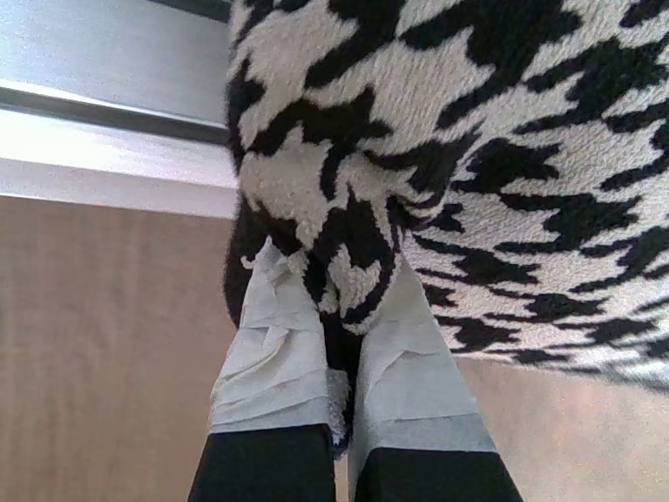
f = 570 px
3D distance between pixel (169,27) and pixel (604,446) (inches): 25.7
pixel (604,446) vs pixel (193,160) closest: pixel (193,160)
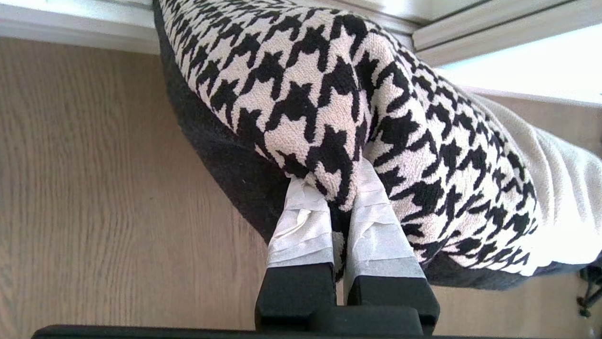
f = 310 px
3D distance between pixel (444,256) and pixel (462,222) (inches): 1.0
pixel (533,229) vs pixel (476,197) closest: pixel (476,197)
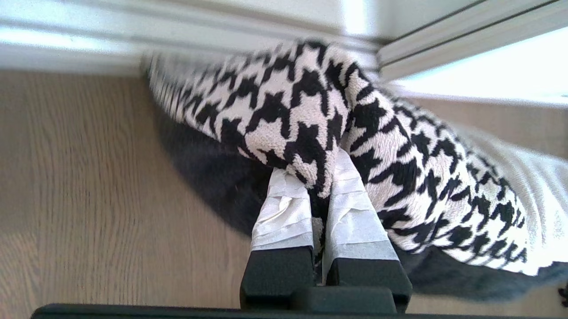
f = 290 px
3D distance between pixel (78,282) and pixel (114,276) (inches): 2.0
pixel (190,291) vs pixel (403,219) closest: pixel (403,219)
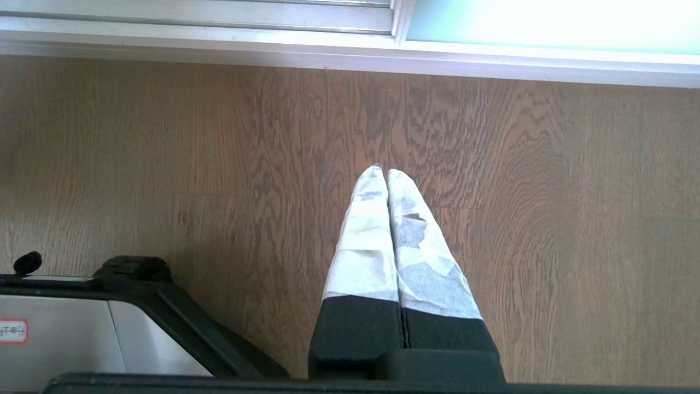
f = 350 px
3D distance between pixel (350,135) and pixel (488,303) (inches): 14.0
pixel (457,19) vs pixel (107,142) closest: pixel (457,19)
